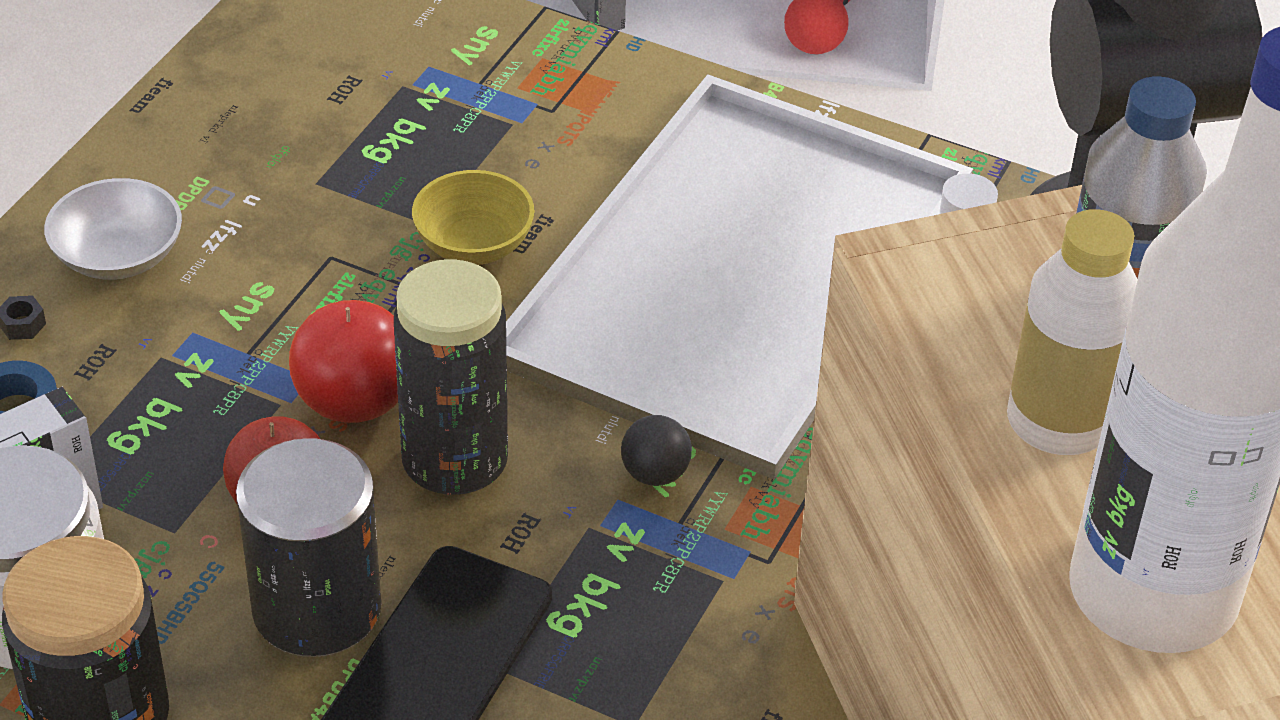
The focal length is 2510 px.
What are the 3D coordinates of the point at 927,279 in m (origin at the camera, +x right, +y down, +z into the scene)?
(0.143, -0.040, 1.247)

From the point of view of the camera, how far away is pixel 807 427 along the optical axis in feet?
5.109

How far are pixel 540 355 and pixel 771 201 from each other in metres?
0.214

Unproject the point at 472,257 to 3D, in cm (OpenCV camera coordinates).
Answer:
(-10.8, -6.6, 162.5)

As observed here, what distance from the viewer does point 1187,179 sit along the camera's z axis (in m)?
1.156

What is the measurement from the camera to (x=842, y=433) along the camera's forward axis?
51.58 inches

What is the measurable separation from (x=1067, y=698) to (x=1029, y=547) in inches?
3.01

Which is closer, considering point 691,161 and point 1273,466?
point 1273,466

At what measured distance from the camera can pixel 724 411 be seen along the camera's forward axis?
5.131ft

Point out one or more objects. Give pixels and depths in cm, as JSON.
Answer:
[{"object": "nut", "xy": [19, 310], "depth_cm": 160.5}, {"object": "jar", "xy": [451, 376], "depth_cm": 143.3}]

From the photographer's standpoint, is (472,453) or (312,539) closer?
(312,539)

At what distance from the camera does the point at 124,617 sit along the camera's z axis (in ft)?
4.261

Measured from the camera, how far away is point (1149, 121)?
3.732 ft

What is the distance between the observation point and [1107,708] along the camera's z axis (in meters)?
1.066

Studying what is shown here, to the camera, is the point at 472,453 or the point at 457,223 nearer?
the point at 472,453

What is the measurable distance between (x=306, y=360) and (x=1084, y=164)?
50.3 centimetres

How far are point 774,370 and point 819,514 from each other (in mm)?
226

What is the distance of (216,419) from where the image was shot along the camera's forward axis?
5.090ft
